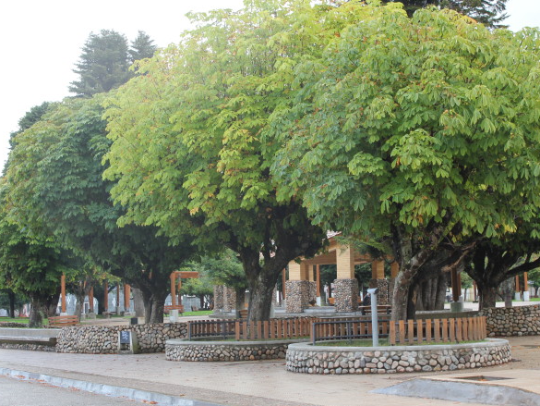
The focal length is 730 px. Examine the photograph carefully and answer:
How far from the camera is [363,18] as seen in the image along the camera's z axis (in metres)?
20.6

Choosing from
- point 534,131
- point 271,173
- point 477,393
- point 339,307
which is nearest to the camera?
point 477,393

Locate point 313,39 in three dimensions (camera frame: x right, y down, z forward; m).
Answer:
(1.21, -4.58, 20.34)

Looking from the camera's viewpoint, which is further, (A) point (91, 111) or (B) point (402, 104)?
(A) point (91, 111)

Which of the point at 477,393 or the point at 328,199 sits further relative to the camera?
the point at 328,199

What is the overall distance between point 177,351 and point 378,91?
36.6 feet

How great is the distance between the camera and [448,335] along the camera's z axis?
1842 centimetres

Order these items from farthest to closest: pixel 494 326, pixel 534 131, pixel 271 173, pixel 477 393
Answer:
1. pixel 494 326
2. pixel 271 173
3. pixel 534 131
4. pixel 477 393

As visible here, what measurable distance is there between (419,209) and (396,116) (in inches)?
82.6

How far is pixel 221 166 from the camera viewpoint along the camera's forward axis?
1983 centimetres

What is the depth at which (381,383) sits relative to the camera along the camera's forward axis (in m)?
14.2

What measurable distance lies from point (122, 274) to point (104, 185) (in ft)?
16.8

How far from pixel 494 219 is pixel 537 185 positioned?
1.41 metres

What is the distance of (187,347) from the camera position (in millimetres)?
22379

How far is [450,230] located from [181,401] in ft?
32.6

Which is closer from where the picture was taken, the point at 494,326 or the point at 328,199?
the point at 328,199

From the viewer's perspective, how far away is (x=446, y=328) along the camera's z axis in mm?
17152

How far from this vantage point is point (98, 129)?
89.4 ft

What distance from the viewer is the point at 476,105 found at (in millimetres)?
14769

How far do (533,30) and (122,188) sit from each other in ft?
44.0

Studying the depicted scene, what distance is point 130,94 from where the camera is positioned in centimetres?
2425

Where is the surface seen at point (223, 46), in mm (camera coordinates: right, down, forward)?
(-1368, -4620, 21484)

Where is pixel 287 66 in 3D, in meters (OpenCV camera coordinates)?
(0.46, -3.60, 19.11)
